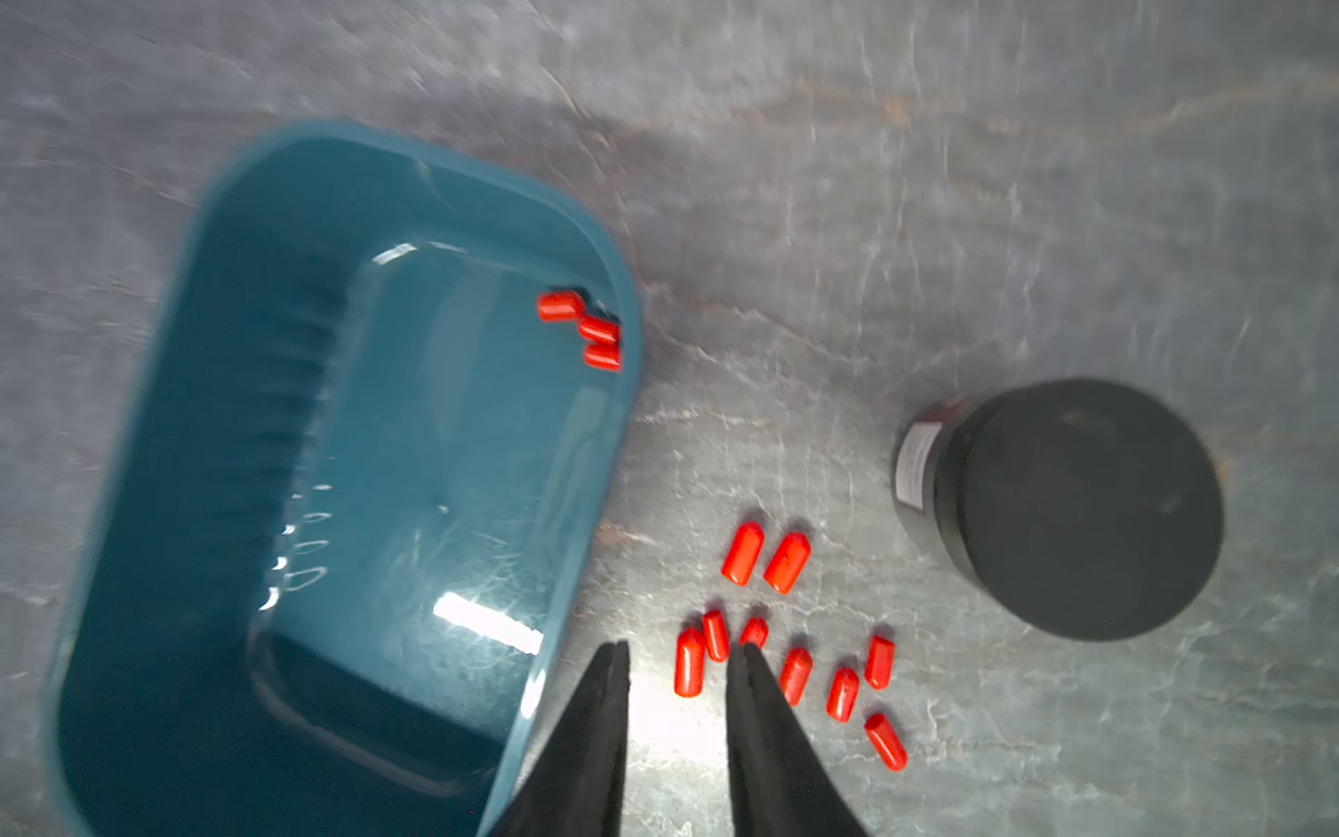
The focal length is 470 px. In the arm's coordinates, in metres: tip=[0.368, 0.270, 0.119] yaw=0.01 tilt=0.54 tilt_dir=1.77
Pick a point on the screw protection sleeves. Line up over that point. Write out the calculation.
Screw protection sleeves: at (743, 552)
Going straight down, the gripper lands at: (703, 551)
Error right in the image: about 0.017 m
Error up in the image: about 0.003 m
Image right, in the arm's axes = (cos(yaw), sin(yaw)) = (cos(0.01), sin(0.01)) = (1.000, 0.010)
Image up, in the arm's axes = (-sin(yaw), cos(yaw)) = (-0.010, 1.000)
Move = error right * image right + error up * image up = 0.017 * (1.000, 0.010) + 0.003 * (-0.010, 1.000) = (0.017, 0.003) m
Goal = tip + move = (0.368, 0.270) + (0.017, 0.003) = (0.385, 0.273) m
Length of the move = sqrt(0.017^2 + 0.003^2) = 0.017 m
Lined up already (within 0.02 m)? 0.017 < 0.02, so yes
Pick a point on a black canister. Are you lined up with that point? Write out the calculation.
Black canister: at (1086, 507)
Going straight down, the gripper lands at: (703, 551)
Error right in the image: about 0.109 m
Error up in the image: about 0.028 m
Image right, in the arm's axes = (cos(yaw), sin(yaw)) = (cos(0.01), sin(0.01)) = (1.000, 0.010)
Image up, in the arm's axes = (-sin(yaw), cos(yaw)) = (-0.010, 1.000)
Move = error right * image right + error up * image up = 0.109 * (1.000, 0.010) + 0.028 * (-0.010, 1.000) = (0.109, 0.029) m
Goal = tip + move = (0.368, 0.270) + (0.109, 0.029) = (0.477, 0.299) m
Length of the move = sqrt(0.109^2 + 0.029^2) = 0.113 m
Lined up (within 0.02 m)? 0.113 >= 0.02, so no
